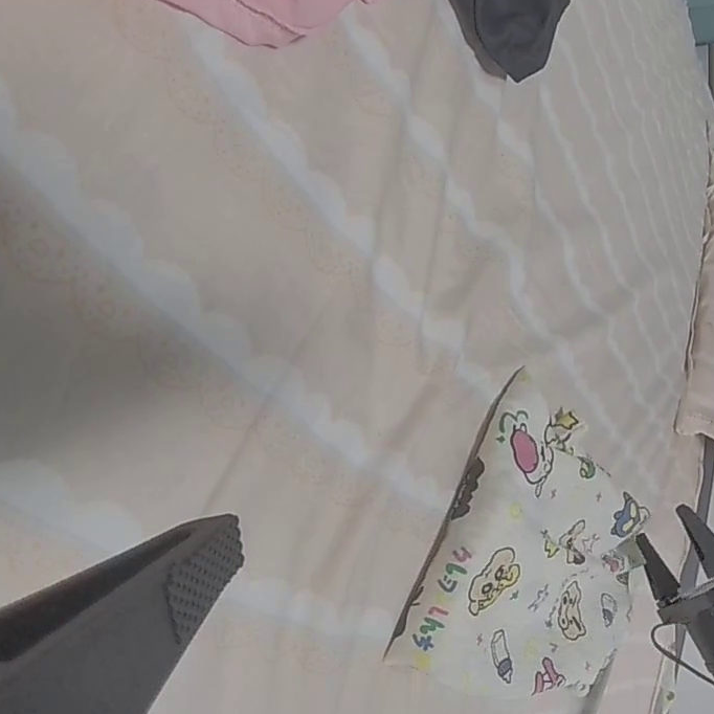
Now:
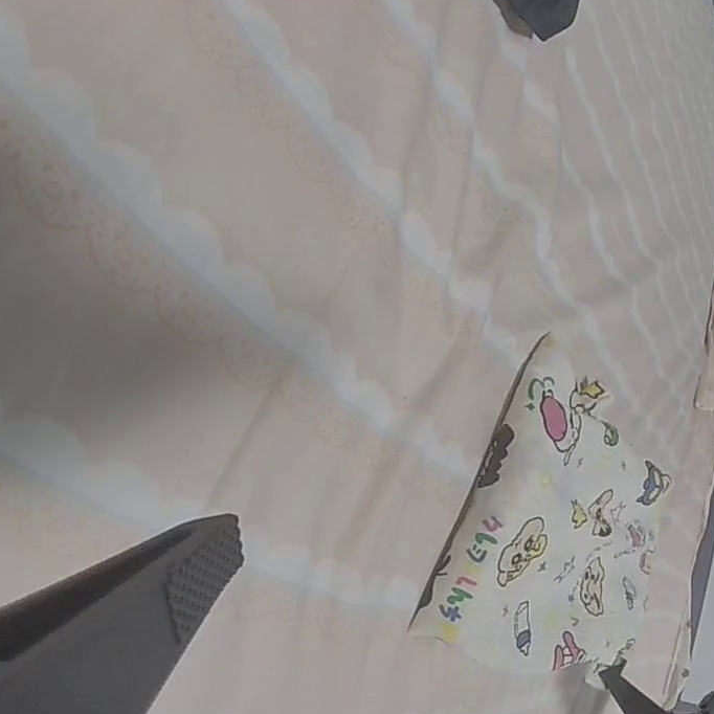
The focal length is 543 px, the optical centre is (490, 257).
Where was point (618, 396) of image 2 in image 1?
[594, 425]
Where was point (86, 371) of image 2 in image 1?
[72, 417]
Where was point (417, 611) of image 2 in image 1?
[391, 641]
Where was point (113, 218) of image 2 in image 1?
[97, 272]
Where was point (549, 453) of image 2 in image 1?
[519, 485]
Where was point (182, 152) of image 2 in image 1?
[162, 207]
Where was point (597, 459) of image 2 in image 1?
[570, 490]
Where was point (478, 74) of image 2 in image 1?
[452, 118]
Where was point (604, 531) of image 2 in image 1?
[578, 560]
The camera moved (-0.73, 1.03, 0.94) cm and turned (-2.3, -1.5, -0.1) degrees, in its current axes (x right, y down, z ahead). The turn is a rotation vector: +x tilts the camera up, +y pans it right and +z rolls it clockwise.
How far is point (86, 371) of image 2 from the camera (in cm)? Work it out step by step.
In image 1: (72, 417)
Lens distortion: too large to triangulate
Depth ≈ 13.1 cm
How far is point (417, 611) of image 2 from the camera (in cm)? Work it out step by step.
In image 1: (391, 641)
Lens distortion: too large to triangulate
Depth ≈ 25.6 cm
